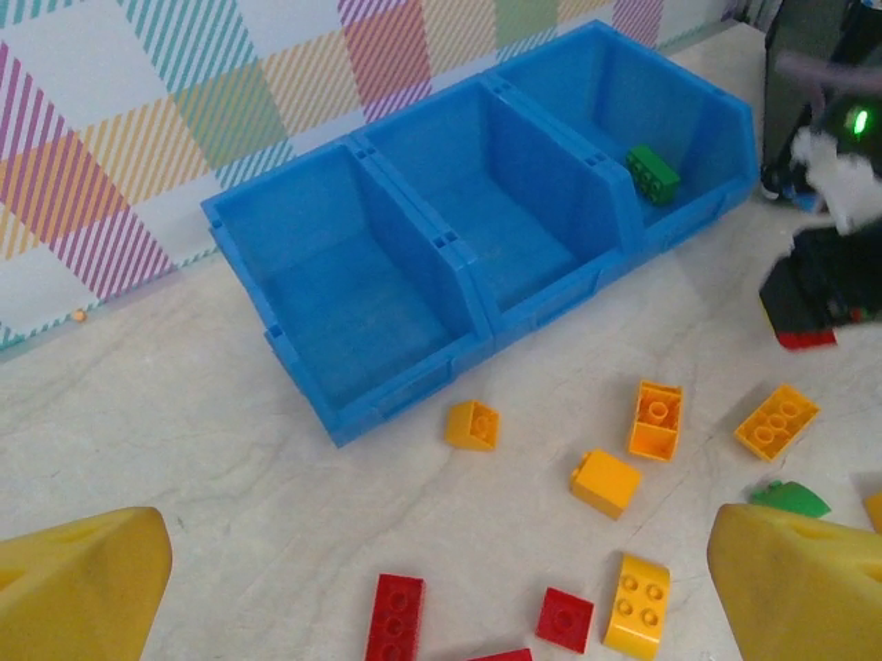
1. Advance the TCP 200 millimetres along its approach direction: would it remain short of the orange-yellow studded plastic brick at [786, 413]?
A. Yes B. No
A
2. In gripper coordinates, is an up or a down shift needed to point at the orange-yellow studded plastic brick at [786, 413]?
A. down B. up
A
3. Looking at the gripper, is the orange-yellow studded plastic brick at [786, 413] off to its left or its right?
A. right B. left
A
